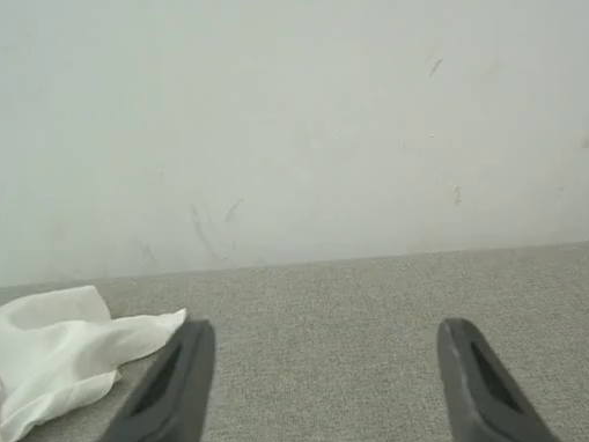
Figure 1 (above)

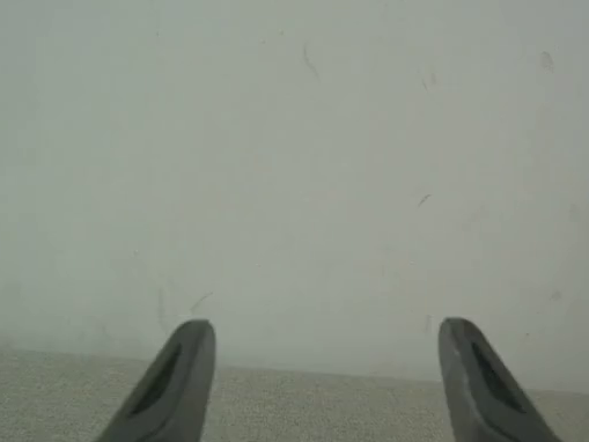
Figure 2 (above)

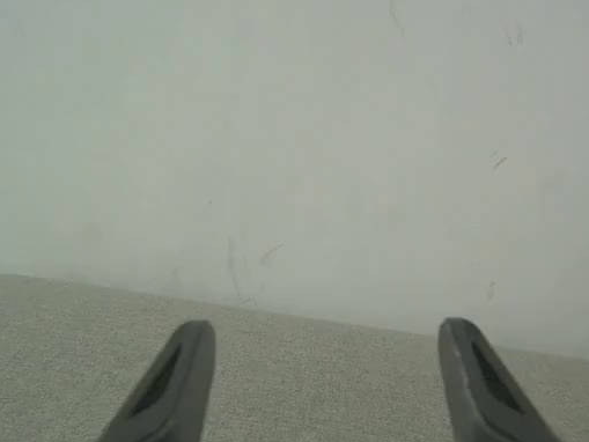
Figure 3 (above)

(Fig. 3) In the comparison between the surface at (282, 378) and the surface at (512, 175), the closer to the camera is the surface at (282, 378).
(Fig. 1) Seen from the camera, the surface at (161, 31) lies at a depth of 0.51 metres.
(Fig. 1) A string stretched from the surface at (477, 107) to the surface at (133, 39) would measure 0.31 metres.
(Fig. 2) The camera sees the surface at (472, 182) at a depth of 0.52 metres.
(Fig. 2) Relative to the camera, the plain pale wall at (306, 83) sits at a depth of 0.50 metres.
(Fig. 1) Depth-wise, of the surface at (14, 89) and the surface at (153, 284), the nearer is the surface at (153, 284).
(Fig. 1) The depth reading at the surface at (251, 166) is 0.56 metres.
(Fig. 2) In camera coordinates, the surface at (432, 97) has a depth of 0.50 metres.
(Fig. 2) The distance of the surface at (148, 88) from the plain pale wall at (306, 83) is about 0.13 metres.
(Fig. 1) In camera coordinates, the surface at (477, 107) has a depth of 0.53 metres.
